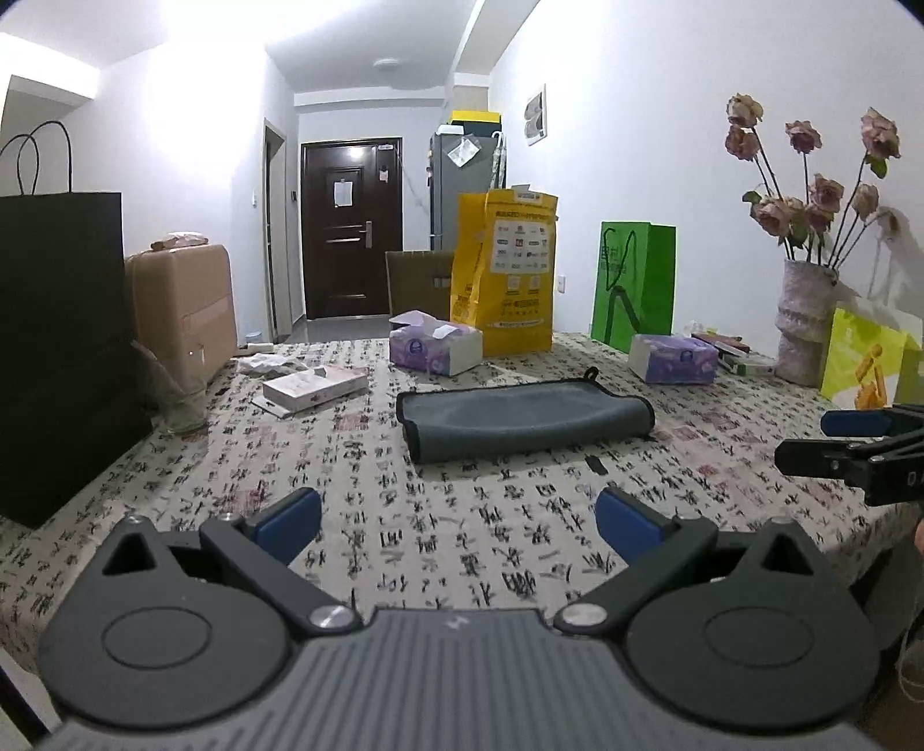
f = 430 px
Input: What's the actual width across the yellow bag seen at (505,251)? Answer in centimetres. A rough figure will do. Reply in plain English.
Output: From the image, the width of the yellow bag seen at (505,251) is estimated at 19 centimeters.
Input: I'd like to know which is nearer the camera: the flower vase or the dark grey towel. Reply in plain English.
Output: Between the flower vase and the dark grey towel, the lens is nearest to the dark grey towel.
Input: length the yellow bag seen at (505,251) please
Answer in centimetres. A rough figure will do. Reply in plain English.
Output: The longest visible dimension of the yellow bag seen at (505,251) is 30 centimeters.
